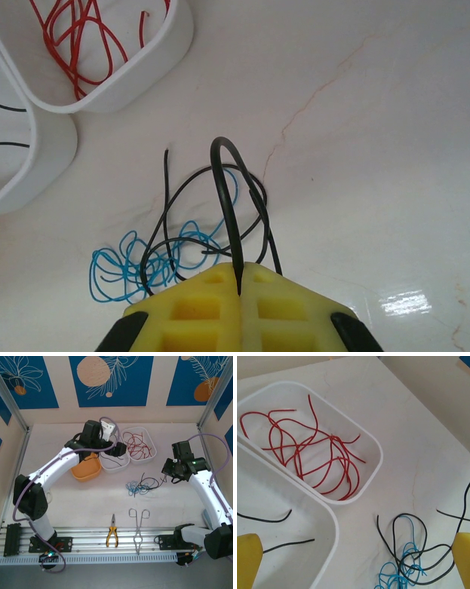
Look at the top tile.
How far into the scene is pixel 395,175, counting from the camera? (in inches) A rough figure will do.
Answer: 9in.
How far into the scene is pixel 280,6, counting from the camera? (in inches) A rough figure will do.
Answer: 10in.
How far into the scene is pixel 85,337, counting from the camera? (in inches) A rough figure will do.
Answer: 12in.
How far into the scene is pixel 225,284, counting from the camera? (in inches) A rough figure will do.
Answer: 3in.
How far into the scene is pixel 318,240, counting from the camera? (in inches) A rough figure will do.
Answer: 10in.
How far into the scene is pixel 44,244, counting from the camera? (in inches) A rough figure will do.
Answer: 13in.
